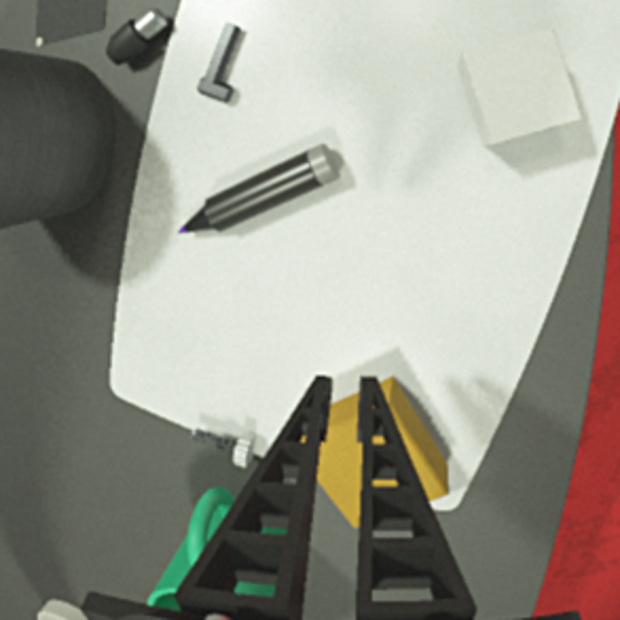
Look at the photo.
To touch the mug at (24, 138), the robot must shift its gripper 137 millimeters to the left, 77 millimeters up and 42 millimeters forward.
To point right at the marker, I need to shift 39 millimeters to the left and 42 millimeters up.
To line up with the block at (517, 87), the gripper must shift right.
To center the hex key on the tool axis, the gripper moves 65 millimeters to the left and 98 millimeters up.
To face the plug head-on, the hand should translate 109 millimeters to the left and 117 millimeters up.
The gripper-frame move from the fingertips to the bolt at (229, 443) is 70 millimeters to the left, 95 millimeters down and 69 millimeters forward.
Measured in the wrist cam image, the block at (517, 87)'s vertical distance from the end effector's aim line is 90 millimeters up.
The block at (348, 453) is located 91 millimeters from the end effector's fingertips.
